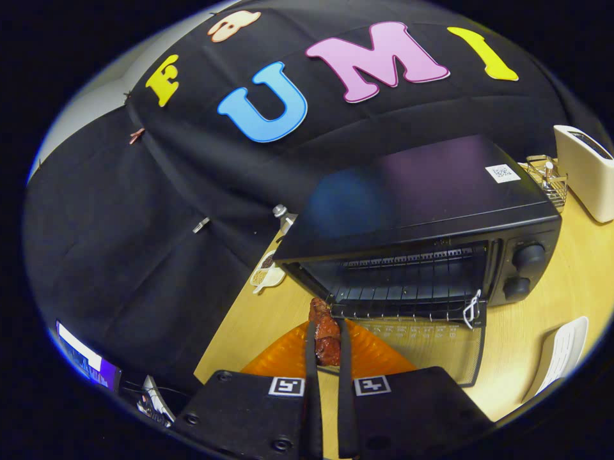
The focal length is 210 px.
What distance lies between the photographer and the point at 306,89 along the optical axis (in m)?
0.525

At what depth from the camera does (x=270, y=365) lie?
7.9 cm

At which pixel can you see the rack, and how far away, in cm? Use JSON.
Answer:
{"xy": [415, 281], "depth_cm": 29.6}

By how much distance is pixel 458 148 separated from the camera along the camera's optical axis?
216mm

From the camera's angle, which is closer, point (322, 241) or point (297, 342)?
point (297, 342)

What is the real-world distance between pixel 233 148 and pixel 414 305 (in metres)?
0.860

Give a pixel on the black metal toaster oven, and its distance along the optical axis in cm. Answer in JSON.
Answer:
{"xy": [421, 211], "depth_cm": 17.7}

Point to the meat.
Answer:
(325, 332)

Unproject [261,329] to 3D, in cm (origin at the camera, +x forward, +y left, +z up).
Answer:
(46.5, 12.1, -28.5)

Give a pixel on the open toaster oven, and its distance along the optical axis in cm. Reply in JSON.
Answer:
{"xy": [421, 255], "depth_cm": 31.4}

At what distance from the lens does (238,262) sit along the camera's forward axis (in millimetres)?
1138

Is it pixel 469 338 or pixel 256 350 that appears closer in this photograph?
pixel 469 338

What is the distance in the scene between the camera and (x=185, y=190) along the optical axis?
38.22 inches

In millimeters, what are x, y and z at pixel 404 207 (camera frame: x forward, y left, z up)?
(197, -99, 28)

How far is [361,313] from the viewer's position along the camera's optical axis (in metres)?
0.303

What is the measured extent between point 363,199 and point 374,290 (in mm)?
187

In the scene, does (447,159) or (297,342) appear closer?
(297,342)

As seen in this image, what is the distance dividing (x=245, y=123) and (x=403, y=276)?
77.5 cm

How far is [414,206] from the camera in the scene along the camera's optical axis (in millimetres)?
188

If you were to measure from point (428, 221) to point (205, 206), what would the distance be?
1.075 meters

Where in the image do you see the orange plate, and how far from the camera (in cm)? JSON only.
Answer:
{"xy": [287, 361], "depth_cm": 8.3}

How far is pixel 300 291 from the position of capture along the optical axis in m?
0.484
